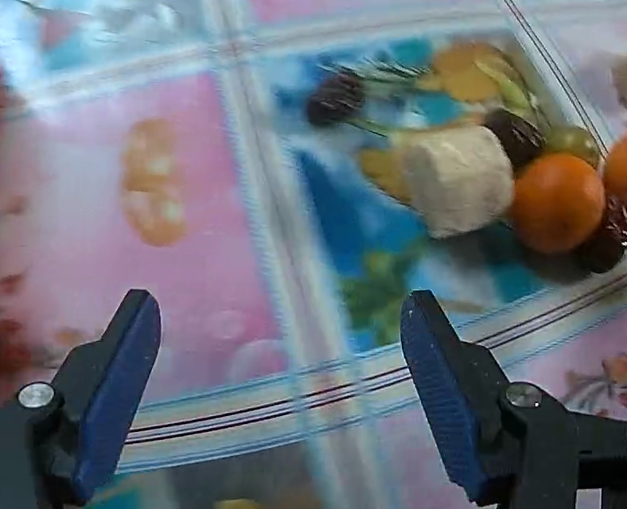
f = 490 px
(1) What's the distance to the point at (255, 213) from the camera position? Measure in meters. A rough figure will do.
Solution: 0.17 m.
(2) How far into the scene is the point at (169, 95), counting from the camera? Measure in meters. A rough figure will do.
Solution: 0.19 m.
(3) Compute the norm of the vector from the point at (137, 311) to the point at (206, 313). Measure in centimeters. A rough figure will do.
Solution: 5 cm.
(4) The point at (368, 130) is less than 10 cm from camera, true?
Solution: No.
